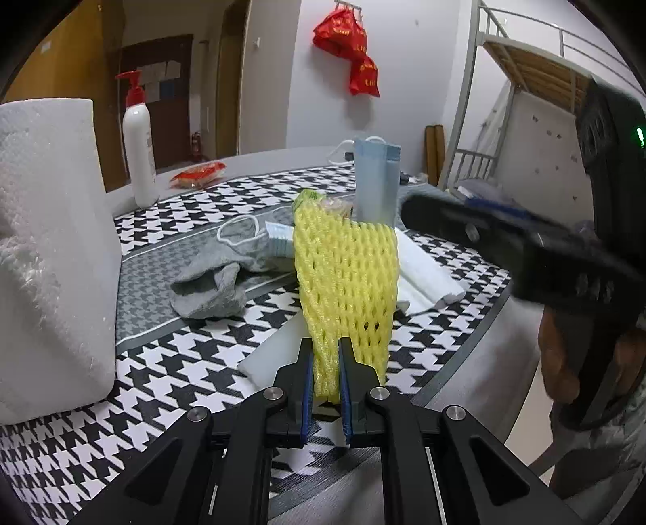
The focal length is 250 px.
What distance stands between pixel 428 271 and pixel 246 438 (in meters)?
0.191

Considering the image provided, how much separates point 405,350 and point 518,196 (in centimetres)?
220.6

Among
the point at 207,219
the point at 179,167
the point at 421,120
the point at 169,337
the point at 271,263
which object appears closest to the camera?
the point at 169,337

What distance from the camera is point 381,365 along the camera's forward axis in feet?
0.367

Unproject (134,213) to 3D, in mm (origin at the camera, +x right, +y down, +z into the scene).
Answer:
(-261, -93, 258)

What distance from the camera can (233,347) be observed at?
140 mm

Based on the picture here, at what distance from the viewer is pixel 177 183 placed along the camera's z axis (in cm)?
31.7

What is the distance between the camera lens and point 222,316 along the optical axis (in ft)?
0.512

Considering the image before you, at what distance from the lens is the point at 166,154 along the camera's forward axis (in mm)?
2722

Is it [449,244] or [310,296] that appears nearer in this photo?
[310,296]

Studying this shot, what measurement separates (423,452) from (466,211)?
86 millimetres

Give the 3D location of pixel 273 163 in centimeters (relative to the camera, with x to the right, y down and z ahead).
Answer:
(-9.7, -21.9, 42.1)

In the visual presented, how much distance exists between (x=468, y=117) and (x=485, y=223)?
2.436 meters

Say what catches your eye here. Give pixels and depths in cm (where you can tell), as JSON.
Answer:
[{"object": "yellow foam net", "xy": [347, 279]}, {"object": "grey sock", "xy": [214, 283]}, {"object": "white strip", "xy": [279, 349], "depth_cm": 12.9}, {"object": "loose face mask", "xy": [281, 242], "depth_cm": 17.1}]

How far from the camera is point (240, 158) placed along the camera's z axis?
1.457 feet

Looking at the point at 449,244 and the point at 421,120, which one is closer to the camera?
the point at 449,244

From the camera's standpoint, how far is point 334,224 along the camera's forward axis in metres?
0.144

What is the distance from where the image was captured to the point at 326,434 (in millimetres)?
108
